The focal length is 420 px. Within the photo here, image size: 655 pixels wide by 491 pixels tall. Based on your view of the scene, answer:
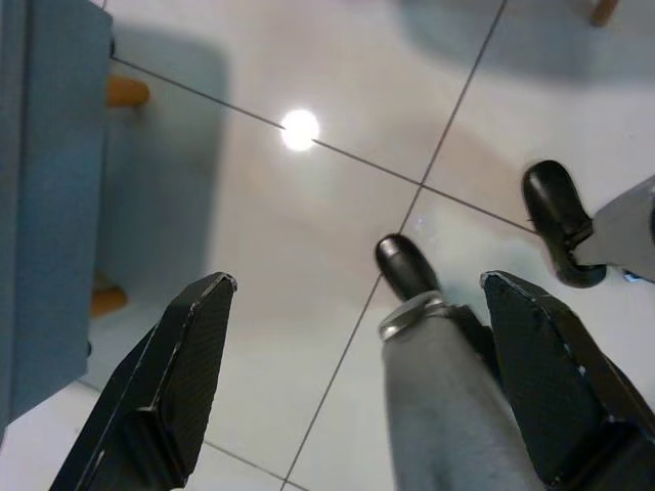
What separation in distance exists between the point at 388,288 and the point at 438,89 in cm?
33.9

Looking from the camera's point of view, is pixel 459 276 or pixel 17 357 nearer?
pixel 17 357

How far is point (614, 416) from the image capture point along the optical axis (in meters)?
0.064

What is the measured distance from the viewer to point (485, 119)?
2.181 feet

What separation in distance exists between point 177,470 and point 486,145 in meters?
0.686

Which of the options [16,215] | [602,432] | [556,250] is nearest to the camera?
[602,432]

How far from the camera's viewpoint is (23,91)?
410mm

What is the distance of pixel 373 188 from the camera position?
703 millimetres

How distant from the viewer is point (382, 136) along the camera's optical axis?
692 mm

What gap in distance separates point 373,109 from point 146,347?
669mm

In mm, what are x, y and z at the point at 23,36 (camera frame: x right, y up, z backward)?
(-292, 196, -394)

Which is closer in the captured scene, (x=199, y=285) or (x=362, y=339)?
(x=199, y=285)

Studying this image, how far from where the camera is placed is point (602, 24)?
24.64 inches

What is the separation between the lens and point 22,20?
39.0 cm

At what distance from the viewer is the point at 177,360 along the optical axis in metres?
0.075

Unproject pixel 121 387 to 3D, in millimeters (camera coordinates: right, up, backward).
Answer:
(-35, -24, -70)

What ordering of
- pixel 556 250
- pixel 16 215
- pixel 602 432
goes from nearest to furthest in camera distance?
pixel 602 432, pixel 16 215, pixel 556 250

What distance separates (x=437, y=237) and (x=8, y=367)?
61.3cm

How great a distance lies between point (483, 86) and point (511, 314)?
654mm

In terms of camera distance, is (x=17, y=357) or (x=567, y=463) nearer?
(x=567, y=463)

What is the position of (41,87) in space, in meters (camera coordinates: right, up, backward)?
(-0.297, 0.160, -0.425)

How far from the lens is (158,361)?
0.073 metres

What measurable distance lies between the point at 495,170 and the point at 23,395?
73.9 cm
